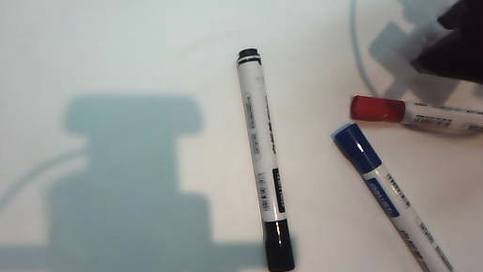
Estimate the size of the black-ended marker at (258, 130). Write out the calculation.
Actual size ≈ 14.3 cm
Endpoints: (245, 50), (282, 271)
Size in the image = √((282 - 245)² + (271 - 50)²) = 224 px
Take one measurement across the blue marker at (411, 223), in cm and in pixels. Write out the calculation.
Actual size ≈ 1.6 cm
Endpoints: (399, 232), (420, 217)
Size in the image = √((420 - 399)² + (232 - 217)²) = 26 px
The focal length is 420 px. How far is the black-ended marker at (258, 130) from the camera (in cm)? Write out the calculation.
Depth = focal length × actual size / size in the image = 420 × 14.3 / 224 = 26.8 cm
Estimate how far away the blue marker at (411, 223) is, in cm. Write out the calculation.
Depth = focal length × actual size / size in the image = 420 × 1.6 / 26 = 25.8 cm
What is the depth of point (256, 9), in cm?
29.8
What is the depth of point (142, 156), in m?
0.28
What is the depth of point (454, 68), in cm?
25.8
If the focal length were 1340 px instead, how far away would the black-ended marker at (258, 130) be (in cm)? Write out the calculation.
Depth = focal length × actual size / size in the image = 1340 × 14.3 / 224 = 85.5 cm
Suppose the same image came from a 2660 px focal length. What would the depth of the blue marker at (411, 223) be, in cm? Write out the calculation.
Depth = focal length × actual size / size in the image = 2660 × 1.6 / 26 = 163.7 cm
